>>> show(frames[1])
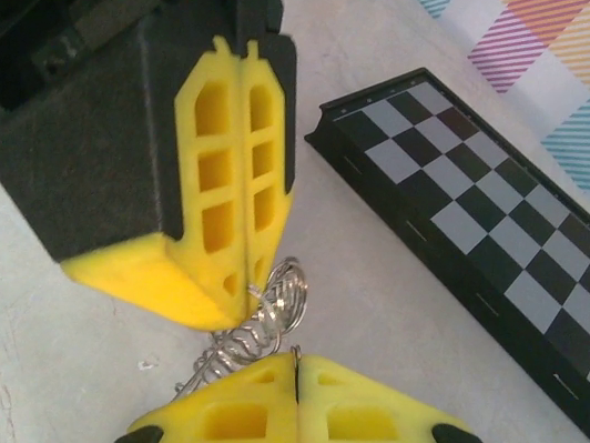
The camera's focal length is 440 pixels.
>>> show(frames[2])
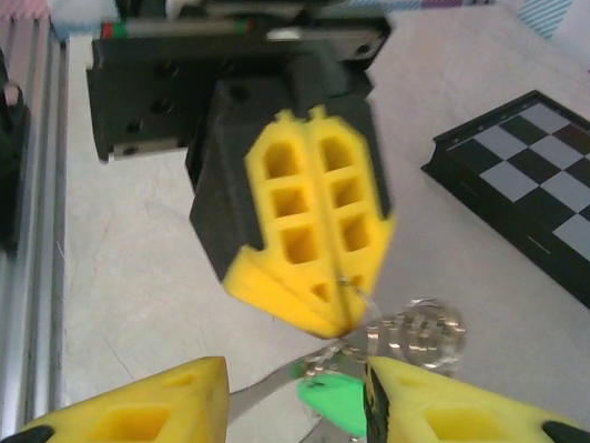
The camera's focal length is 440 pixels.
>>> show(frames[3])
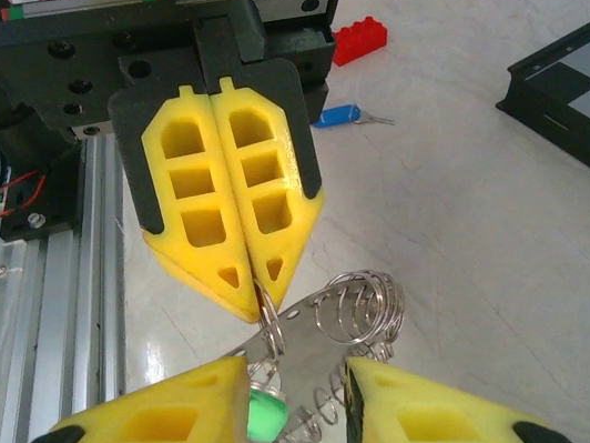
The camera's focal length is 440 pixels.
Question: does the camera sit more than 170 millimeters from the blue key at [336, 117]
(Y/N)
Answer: Y

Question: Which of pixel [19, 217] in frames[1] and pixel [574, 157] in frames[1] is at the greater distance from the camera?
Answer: Of pixel [19, 217] in frames[1] and pixel [574, 157] in frames[1], the more distant from the viewpoint is pixel [574, 157] in frames[1].

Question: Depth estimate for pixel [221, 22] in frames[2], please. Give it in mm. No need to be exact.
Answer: The z-distance from the camera to pixel [221, 22] in frames[2] is 125 millimeters.

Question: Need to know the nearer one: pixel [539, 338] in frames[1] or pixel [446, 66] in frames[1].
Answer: Between pixel [539, 338] in frames[1] and pixel [446, 66] in frames[1], the lens is nearest to pixel [539, 338] in frames[1].

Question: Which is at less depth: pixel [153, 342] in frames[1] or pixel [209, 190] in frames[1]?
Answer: Comparing pixel [153, 342] in frames[1] and pixel [209, 190] in frames[1], the smaller distance from the camera belongs to pixel [209, 190] in frames[1].

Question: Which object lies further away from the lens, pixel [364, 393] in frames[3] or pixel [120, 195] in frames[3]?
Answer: Between pixel [364, 393] in frames[3] and pixel [120, 195] in frames[3], the one lying at greater depth is pixel [120, 195] in frames[3].

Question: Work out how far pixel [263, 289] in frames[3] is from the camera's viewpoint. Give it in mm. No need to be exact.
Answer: The camera's distance to pixel [263, 289] in frames[3] comes out to 118 millimeters.

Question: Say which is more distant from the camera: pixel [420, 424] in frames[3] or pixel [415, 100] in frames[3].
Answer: In terms of distance to the camera, between pixel [420, 424] in frames[3] and pixel [415, 100] in frames[3] the larger belongs to pixel [415, 100] in frames[3].

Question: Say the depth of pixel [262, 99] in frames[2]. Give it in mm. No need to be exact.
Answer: The depth of pixel [262, 99] in frames[2] is 122 millimeters.

